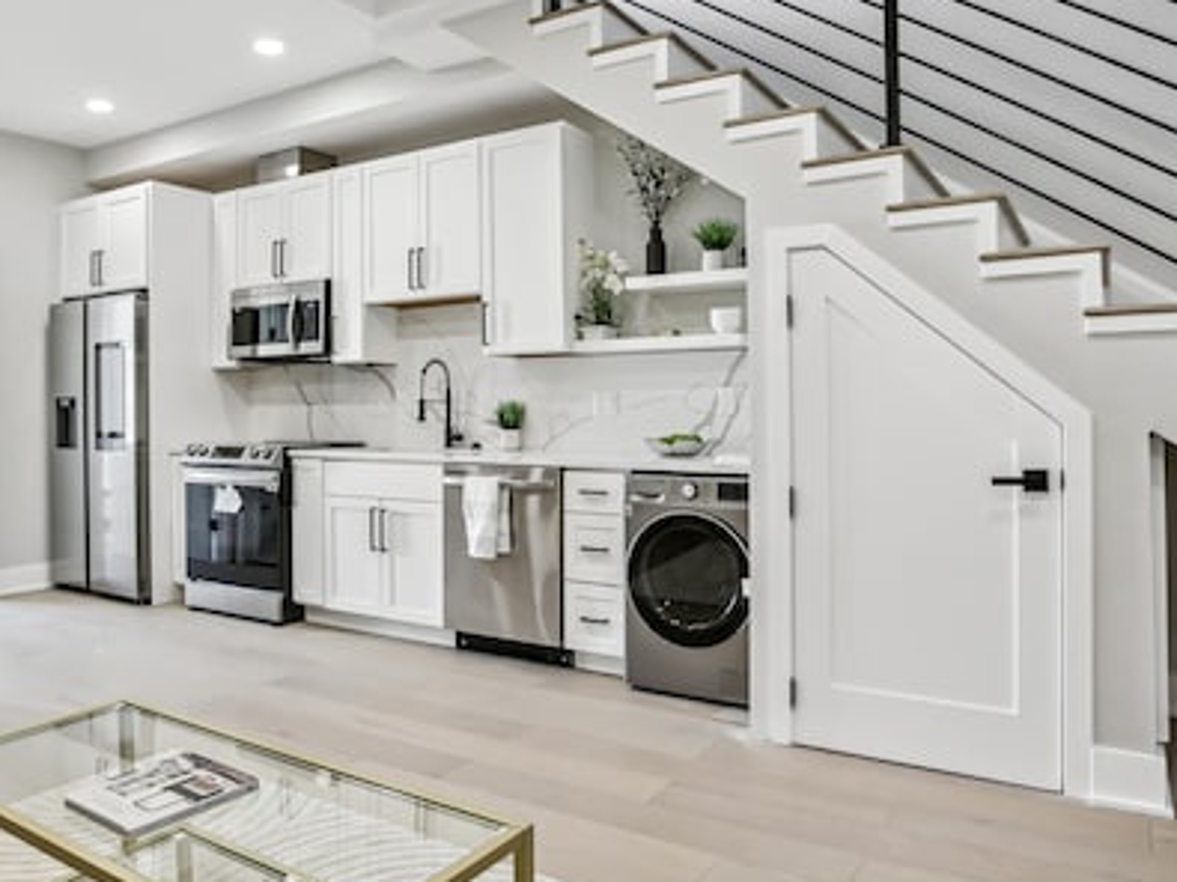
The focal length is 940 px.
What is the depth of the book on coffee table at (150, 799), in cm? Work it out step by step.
Edge pixels: (64, 802), (258, 781)
True span: about 36.8 cm
Apparent span = sqrt((258 - 64)^2 + (802 - 781)^2) = 195 px
Distance from the camera = focal length * true span / apparent span = 940 * 36.8 / 195 = 177.4 cm
